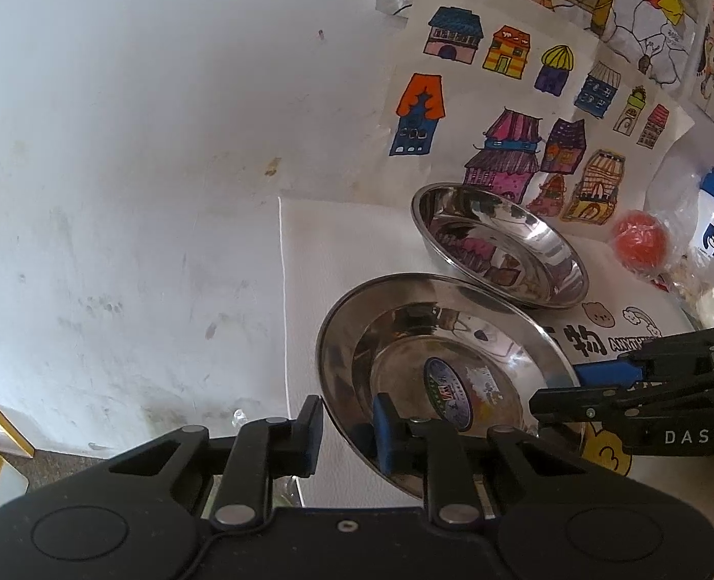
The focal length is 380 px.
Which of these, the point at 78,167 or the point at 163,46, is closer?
the point at 163,46

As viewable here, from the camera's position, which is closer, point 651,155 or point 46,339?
point 651,155

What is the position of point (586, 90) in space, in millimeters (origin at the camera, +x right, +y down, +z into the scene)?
(227, -201, 290)

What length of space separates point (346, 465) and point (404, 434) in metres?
0.077

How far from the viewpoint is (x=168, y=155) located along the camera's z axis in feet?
0.952

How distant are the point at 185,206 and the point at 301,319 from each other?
0.605ft

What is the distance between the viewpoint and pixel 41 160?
254mm

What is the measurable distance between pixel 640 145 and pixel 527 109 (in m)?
0.185

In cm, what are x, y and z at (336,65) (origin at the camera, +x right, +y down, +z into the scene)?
(-1.5, -17.9, 26.5)

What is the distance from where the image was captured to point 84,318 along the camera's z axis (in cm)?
39.2

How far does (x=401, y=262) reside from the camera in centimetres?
29.5

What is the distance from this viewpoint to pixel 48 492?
0.159ft

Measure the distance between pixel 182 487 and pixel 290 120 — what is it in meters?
0.291

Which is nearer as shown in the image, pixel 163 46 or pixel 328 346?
pixel 328 346

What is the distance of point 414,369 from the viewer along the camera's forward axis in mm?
208

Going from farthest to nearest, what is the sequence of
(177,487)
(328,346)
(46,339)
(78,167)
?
(46,339) → (78,167) → (328,346) → (177,487)

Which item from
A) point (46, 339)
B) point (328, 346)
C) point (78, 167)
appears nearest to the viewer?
point (328, 346)

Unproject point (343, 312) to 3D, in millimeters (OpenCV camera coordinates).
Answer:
(-7, 12, 203)

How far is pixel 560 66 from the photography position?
275 millimetres

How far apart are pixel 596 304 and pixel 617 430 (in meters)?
0.217

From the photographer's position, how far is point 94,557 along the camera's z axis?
37 millimetres

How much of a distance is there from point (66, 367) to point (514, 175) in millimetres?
645

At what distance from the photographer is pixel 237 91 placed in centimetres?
26.6
